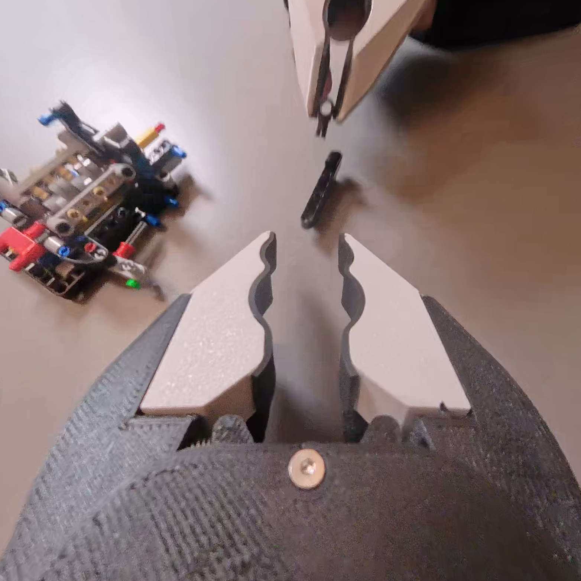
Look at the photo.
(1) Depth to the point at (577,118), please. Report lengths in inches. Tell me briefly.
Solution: The range from the camera to the point at (577,118) is 7.7in.
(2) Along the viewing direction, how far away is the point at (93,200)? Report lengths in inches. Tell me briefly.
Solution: The camera is separated from the point at (93,200) by 6.2in.
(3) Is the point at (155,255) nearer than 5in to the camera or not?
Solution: No.
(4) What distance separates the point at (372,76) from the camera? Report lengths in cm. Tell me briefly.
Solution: The estimated depth of the point at (372,76) from the camera is 11.4cm.
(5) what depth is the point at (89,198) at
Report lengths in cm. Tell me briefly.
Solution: From where the picture was taken, the point at (89,198) is about 15.6cm away.
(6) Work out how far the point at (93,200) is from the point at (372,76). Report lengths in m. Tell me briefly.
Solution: Going straight from the point at (93,200) to the point at (372,76) covers 0.147m.
